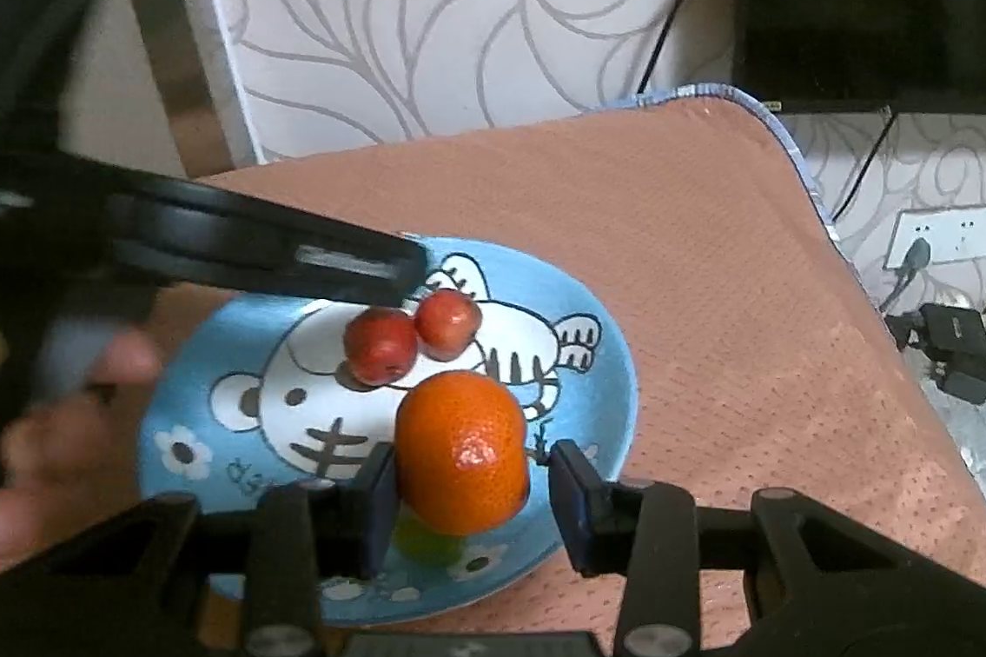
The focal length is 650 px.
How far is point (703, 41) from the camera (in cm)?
54.3
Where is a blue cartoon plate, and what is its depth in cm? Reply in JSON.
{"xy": [600, 365], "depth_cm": 25.7}
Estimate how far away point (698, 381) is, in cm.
27.3
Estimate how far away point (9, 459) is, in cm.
12.0
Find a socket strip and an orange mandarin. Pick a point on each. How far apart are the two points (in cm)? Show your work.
Socket strip: pixel (974, 230), depth ≈ 68.0 cm
Orange mandarin: pixel (461, 452), depth ≈ 13.1 cm
Gap across the image ≈ 70.0 cm
Depth gap = 68.0 − 13.1 = 54.9 cm
Distance = √(gap across the image² + depth gap²) = √(70.0² + 54.9²) = 89.0 cm
